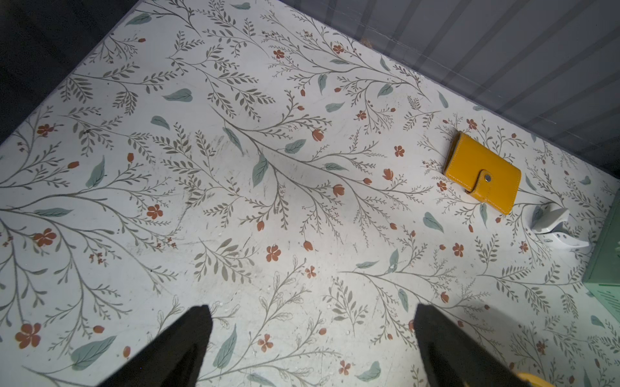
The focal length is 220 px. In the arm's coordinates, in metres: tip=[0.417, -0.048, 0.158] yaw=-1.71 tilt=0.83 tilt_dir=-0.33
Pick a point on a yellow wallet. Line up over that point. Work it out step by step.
Yellow wallet: pixel (489, 178)
Going straight down, the gripper lands at: (281, 293)
Offset right in the picture ≈ 0.277 m
Offset up in the picture ≈ 0.135 m
Picture right, in the arm's axes = (cos(yaw), sin(yaw)) = (cos(-1.71), sin(-1.71)) = (-0.139, -0.990)
Picture up, in the arm's axes = (-sin(yaw), cos(yaw)) = (0.990, -0.139)
Move = offset right · picture right + offset up · picture up = 0.277 · (-0.139, -0.990) + 0.135 · (0.990, -0.139) = (0.095, -0.293) m
New position = tip + move = (0.417, -0.048) + (0.095, -0.293) = (0.512, -0.341) m
Distance to move = √(0.095² + (-0.293)²) = 0.308 m
Lined up before the move (within 0.02 m)? 0.308 ≥ 0.02, so no
